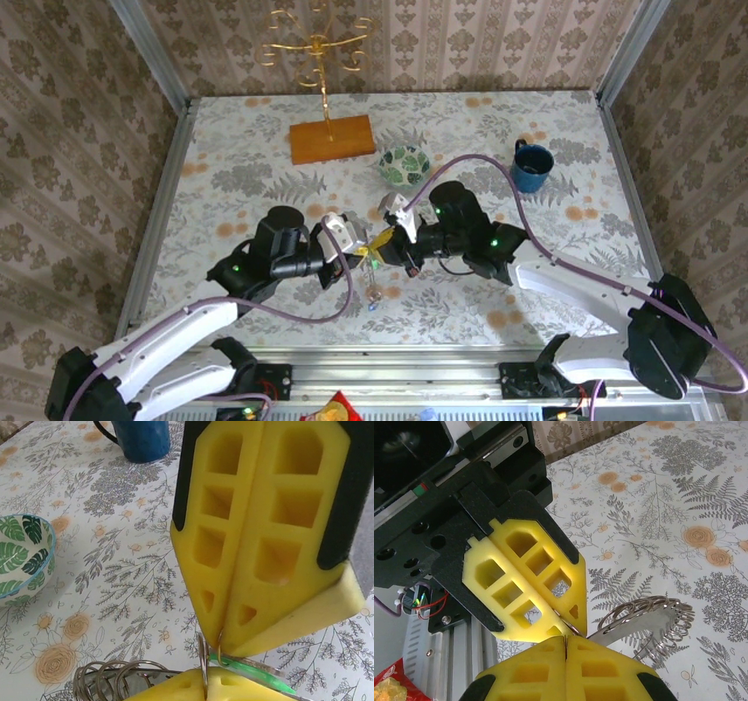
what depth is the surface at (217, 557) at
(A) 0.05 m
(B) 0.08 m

B

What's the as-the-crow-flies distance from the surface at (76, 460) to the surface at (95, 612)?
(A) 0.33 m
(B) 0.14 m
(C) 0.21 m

A

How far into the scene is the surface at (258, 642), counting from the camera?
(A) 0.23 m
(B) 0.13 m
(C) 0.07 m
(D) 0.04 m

C

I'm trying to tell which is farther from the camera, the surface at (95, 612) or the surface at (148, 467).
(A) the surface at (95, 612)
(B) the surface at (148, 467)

B

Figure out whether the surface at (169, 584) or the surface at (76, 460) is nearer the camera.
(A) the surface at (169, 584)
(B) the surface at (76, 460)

A

